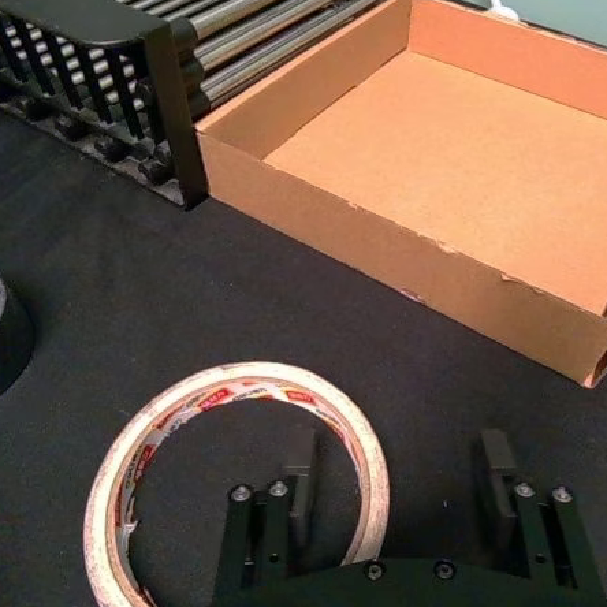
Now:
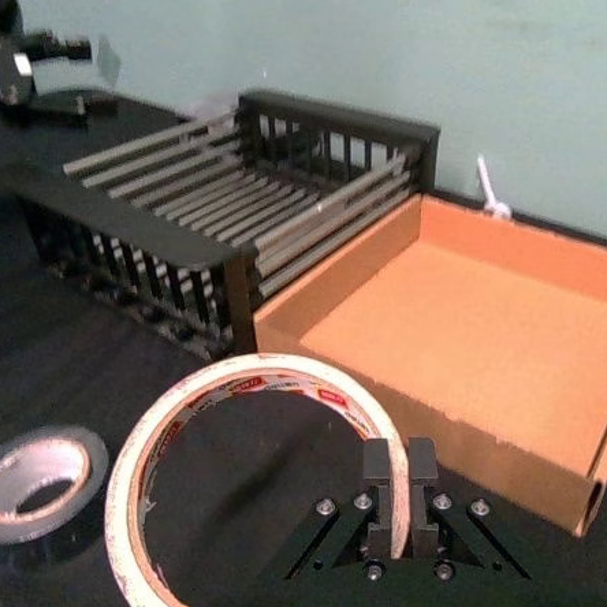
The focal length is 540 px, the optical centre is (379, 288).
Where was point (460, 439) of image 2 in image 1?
[454, 275]
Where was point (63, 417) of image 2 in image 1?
out of view
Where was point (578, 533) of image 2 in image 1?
[588, 384]
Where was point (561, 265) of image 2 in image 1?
[579, 81]
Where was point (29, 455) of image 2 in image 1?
out of view
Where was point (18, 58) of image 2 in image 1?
out of view
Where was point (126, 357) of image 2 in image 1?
[43, 178]
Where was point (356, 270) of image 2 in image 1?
[329, 77]
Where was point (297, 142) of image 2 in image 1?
out of view
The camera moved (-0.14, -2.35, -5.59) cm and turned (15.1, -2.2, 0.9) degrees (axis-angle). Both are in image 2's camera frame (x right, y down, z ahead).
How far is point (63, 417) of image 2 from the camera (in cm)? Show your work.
Same point in image 1: out of view, so can't triangulate
Depth by eye ≈ 29.8 cm
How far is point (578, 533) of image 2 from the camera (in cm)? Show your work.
Same point in image 1: (588, 384)
Lens distortion: small
Without the rotation = (588, 384) rotated by (-15.1, 2.2, -0.9) degrees = (635, 541)
Shift in x = 635 - 578 = 57 px
Pixels from centre = 635 - 379 = 256 px
Depth = (focal length × move right - pixels from centre × move ahead) / shift = (540 × (-0.14) - 256 × (-5.59)) / 57 = (-75.6 - (-1431.04)) / 57 = 1355.44 / 57 = 23.8 cm
